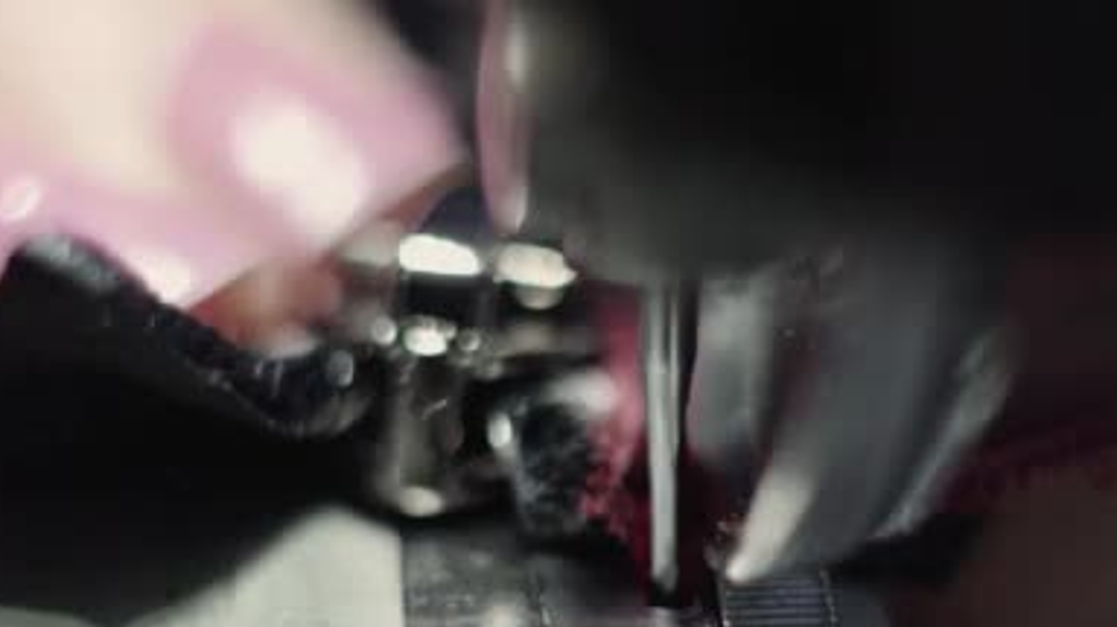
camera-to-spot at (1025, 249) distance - 98 millimetres
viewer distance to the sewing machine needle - 128 millimetres
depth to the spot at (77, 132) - 153 millimetres
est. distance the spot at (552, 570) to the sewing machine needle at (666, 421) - 16 millimetres
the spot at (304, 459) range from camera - 146 millimetres
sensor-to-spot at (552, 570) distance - 141 millimetres
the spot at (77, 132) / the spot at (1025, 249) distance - 71 millimetres
